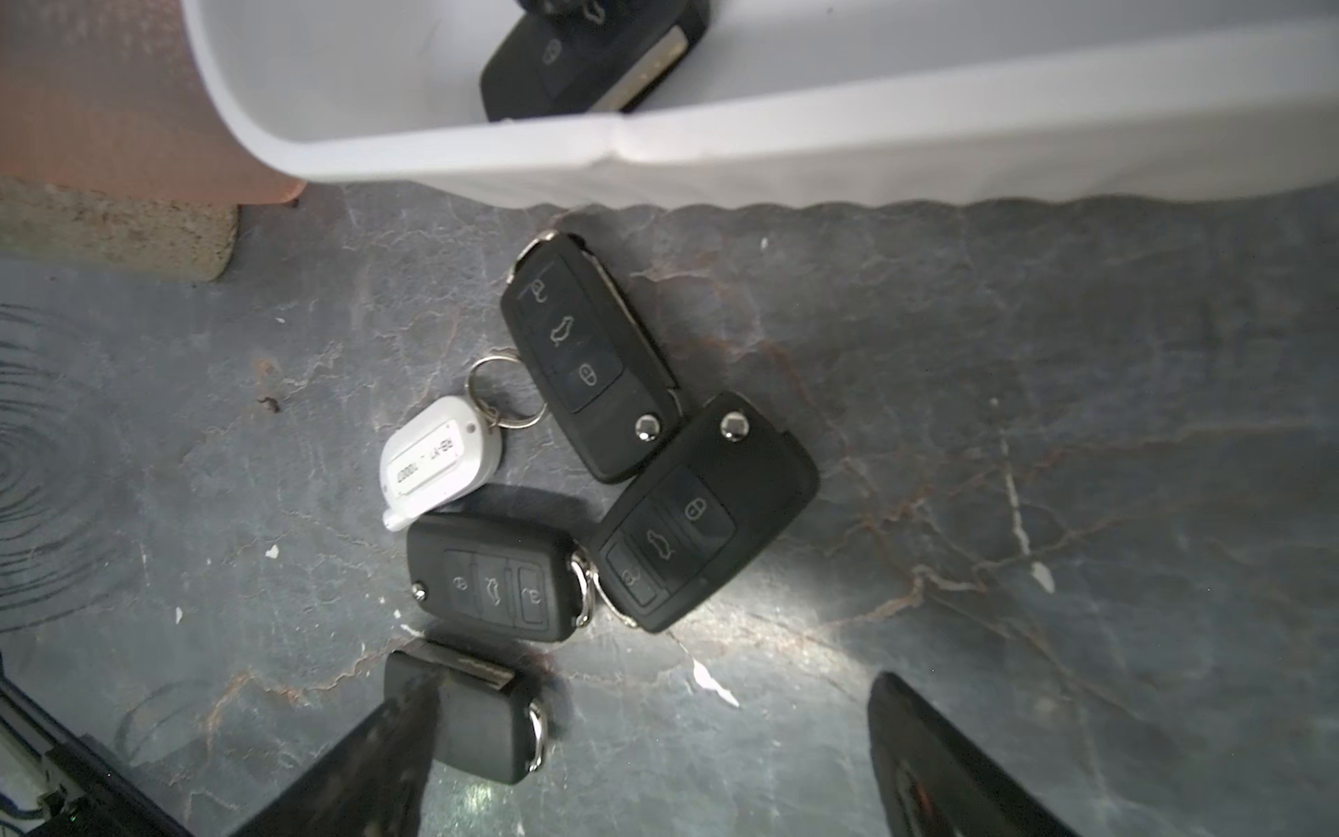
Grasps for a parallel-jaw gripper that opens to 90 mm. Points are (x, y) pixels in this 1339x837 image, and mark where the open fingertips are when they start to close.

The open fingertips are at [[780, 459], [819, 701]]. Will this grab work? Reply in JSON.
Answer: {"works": false, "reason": "finger_hits_object"}

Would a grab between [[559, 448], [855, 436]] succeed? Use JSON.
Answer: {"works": true}

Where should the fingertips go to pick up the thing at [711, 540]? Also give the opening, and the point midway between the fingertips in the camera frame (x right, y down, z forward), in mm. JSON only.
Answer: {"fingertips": [[539, 475], [563, 665]], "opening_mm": 58, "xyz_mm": [-33, 46, 150]}

